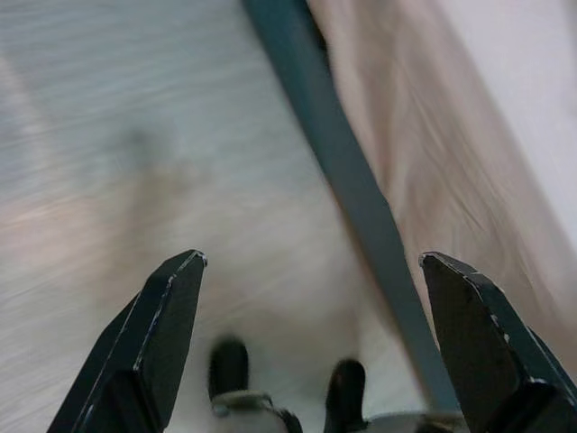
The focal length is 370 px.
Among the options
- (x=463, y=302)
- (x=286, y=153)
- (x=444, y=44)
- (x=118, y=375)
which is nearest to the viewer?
(x=118, y=375)

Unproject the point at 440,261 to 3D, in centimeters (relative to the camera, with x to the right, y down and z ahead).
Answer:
(4.1, 1.2, 10.4)

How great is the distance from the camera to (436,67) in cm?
38.6

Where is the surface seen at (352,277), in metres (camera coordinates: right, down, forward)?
(0.116, 0.115, 0.731)

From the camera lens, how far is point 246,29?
2.673 feet

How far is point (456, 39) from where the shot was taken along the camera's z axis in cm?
35.9

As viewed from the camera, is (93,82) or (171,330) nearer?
(171,330)

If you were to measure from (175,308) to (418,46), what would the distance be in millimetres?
403

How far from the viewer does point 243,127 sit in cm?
77.7

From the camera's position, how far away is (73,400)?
0.062 meters

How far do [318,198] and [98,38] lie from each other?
0.583 metres

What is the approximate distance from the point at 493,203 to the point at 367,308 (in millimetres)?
399

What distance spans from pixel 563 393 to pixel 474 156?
0.358 m

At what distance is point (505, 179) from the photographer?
0.362m

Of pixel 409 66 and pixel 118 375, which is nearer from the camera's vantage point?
pixel 118 375

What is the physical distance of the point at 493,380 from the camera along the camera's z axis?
0.075 metres

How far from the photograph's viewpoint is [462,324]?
89 mm

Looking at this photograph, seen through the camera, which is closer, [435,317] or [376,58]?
[435,317]

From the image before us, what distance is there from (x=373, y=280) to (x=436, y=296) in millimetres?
638

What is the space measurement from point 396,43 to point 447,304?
15.65 inches

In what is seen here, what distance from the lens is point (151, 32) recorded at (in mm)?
796

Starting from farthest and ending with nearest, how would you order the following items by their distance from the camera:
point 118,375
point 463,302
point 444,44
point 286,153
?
1. point 286,153
2. point 444,44
3. point 463,302
4. point 118,375

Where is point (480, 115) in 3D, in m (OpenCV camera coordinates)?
(0.185, -0.103, 0.364)
